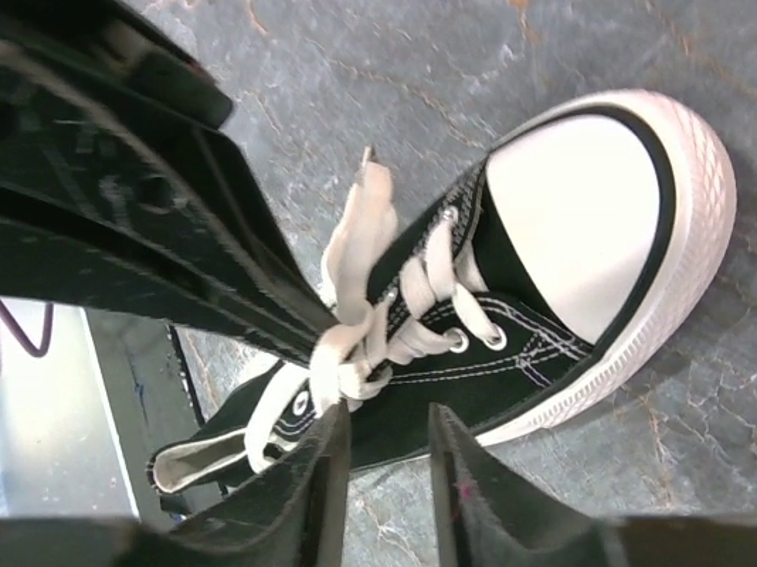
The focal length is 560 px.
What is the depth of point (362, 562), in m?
0.272
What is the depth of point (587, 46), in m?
0.194
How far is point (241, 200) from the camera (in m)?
0.174
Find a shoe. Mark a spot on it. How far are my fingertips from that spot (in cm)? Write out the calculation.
Where the fingertips would meet: pixel (390, 418), depth ≈ 14.9 cm
Shoe: pixel (539, 282), depth ≈ 16.4 cm
Forward = object depth - fingertip depth = 16.4 - 14.9 = 1.5 cm
Right of the fingertips ≈ 4.4 cm
Down from the fingertips ≈ -3.8 cm
Distance = √(forward² + right² + down²) = √(1.5² + 4.4² + (-3.8)²) = 6.0 cm
